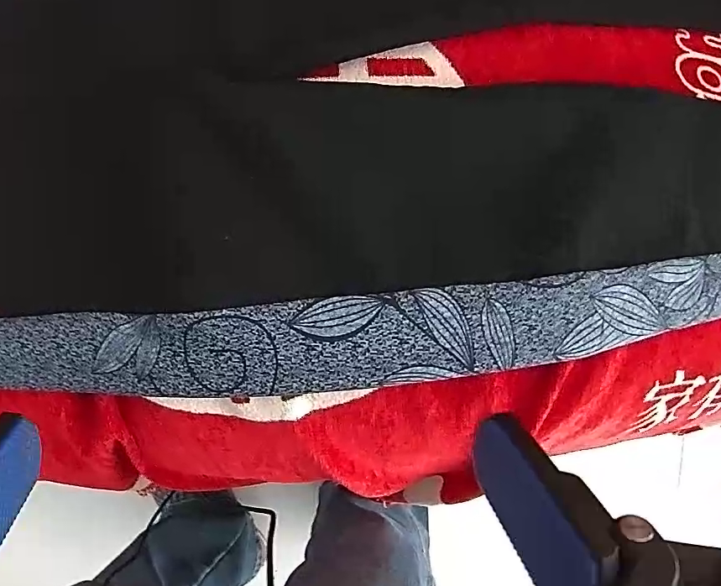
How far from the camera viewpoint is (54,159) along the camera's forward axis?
0.27m

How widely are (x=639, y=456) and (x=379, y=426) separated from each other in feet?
2.57

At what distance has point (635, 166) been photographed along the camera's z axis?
11.69 inches

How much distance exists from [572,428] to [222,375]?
0.23 meters

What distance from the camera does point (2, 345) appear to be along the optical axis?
0.24 metres

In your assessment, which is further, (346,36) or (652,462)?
(652,462)

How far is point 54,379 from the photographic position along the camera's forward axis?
0.25m

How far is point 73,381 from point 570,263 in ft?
0.98

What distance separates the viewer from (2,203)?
254mm

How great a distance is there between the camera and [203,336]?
267 millimetres

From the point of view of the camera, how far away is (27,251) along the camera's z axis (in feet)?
0.83

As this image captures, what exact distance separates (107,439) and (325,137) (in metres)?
0.23

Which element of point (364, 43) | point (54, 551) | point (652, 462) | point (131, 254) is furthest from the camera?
point (652, 462)

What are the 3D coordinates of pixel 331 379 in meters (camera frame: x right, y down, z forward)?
(-0.015, 0.048, 0.282)

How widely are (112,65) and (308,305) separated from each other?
0.673 feet

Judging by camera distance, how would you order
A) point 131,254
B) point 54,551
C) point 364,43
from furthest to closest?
point 54,551, point 364,43, point 131,254

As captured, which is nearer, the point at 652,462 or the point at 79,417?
the point at 79,417

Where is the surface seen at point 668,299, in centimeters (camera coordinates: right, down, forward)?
(21.3, 0.7, 30.7)

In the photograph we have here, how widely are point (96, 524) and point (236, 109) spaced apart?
74.4 cm

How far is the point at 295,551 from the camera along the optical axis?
2.527 ft

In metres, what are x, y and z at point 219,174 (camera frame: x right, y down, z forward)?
(-0.078, -0.067, 0.276)

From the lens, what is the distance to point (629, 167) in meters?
0.30

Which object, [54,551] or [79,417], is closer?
[79,417]
